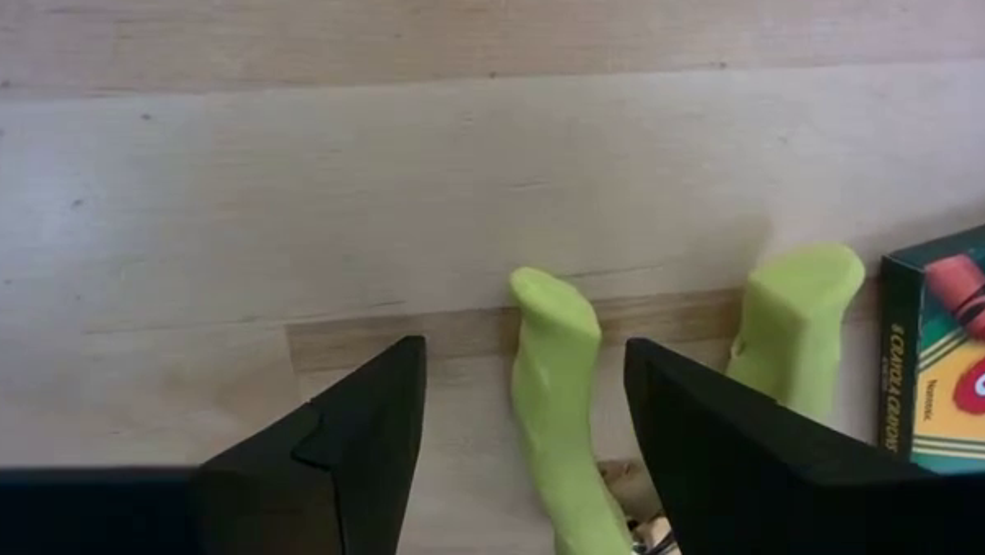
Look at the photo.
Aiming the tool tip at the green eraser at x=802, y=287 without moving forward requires 5 centimeters to the right and 2 centimeters up.
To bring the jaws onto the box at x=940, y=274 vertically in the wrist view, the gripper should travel 2 centimeters up.
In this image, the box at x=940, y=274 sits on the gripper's right.
